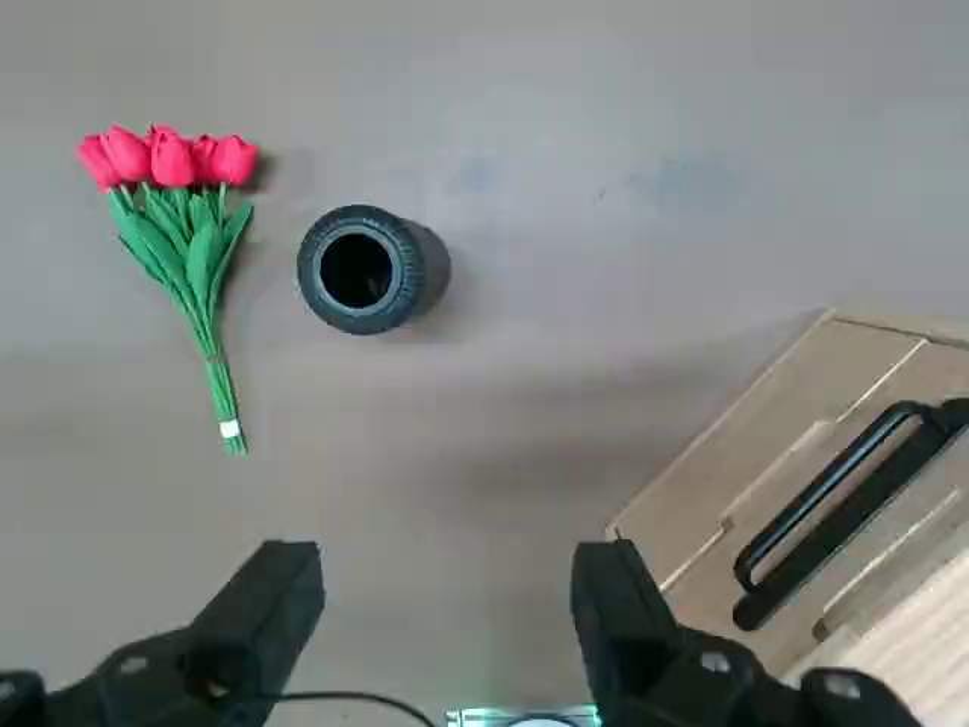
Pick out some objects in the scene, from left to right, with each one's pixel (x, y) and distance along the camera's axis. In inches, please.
pink tulip bouquet: [167, 193]; 21.3 in
black cylindrical vase: [364, 270]; 19.9 in

